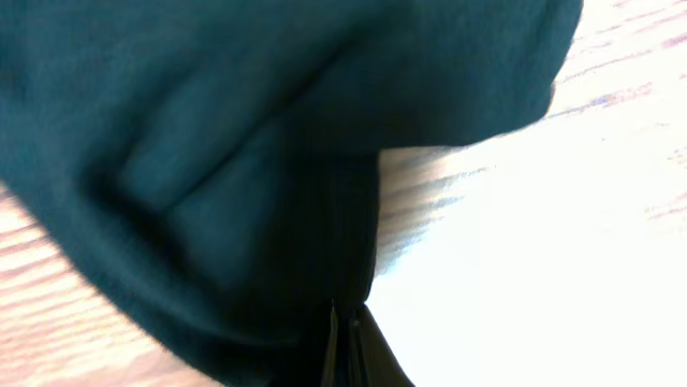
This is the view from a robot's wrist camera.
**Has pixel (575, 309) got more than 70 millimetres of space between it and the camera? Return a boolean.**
True

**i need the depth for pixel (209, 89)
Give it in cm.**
9.5 centimetres.

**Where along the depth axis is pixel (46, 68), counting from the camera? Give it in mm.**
98 millimetres.

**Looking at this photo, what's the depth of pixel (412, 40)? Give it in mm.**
89 millimetres.

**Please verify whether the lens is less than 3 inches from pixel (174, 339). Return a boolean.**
False

